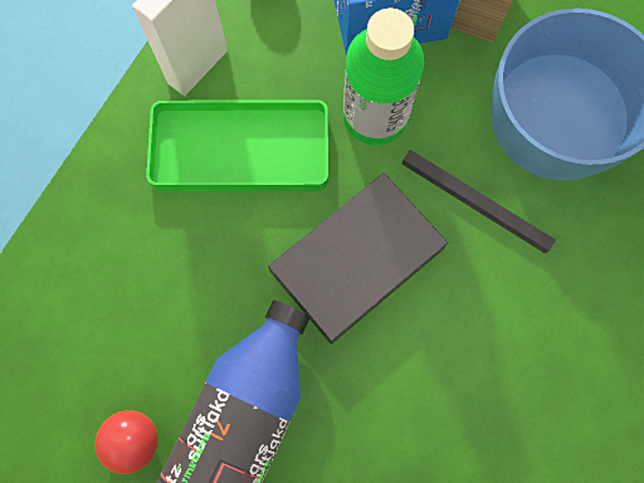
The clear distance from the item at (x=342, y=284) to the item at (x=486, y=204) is 0.023 m.
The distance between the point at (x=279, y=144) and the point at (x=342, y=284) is 0.132 m.
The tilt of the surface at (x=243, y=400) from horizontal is 1 deg.
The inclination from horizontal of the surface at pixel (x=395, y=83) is 61 deg.
